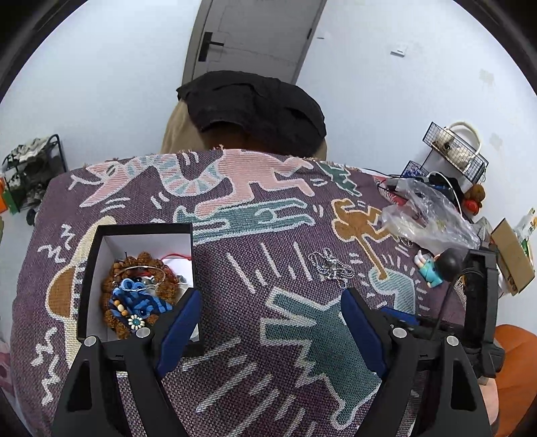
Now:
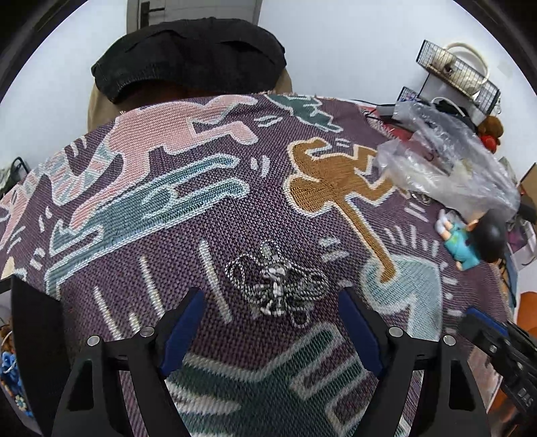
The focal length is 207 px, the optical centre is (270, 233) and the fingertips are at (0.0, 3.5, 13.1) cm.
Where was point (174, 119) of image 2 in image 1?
[263, 166]
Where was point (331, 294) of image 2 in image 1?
[355, 278]
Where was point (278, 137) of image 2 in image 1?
[325, 195]
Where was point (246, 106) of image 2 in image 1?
[306, 169]
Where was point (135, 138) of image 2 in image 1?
[238, 171]
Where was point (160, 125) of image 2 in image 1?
[254, 167]
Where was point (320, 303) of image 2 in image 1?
[350, 280]
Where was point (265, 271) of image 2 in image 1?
[326, 261]
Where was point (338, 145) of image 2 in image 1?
[358, 205]
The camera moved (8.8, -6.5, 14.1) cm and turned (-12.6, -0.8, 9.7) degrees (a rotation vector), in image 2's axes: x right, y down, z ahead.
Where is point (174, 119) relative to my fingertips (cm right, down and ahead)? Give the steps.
Same point in image 1: (263, 166)
Lens distortion: too large to triangulate
Depth by eye ≈ 21.8 cm
Right of the camera ≈ -12.5 cm
Down from the camera ≈ -14.8 cm
Offset = (right, down, depth) - fingertips = (-12.5, -14.8, 21.8) - (0.0, 3.5, 13.1) = (-12.5, -18.3, 8.7) cm
Would closing now pinch that exact spot? no
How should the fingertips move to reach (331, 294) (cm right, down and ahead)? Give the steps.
Same point in image 1: (355, 278)
Lens distortion: small
Without the rotation = (355, 278) rotated by (12.6, 0.8, -9.7) degrees = (360, 217)
Disparity in y = 217 - 294 = -77 px
Pixels from centre = 217 - 233 = -16 px
Depth = (focal length · move down - pixels from centre · move ahead) / disparity = (207 · (-6.5) - (-16) · 14.1) / (-77) = (-1345.5 - (-225.6)) / (-77) = -1119.9 / (-77) = 14.5 cm
Right of the camera ≈ 4.6 cm
Down from the camera ≈ 4.6 cm
Offset = (right, down, depth) - fingertips = (4.6, 4.6, 14.5) - (0.0, 3.5, 13.1) = (4.6, 1.1, 1.4) cm
Would closing now pinch that exact spot? maybe
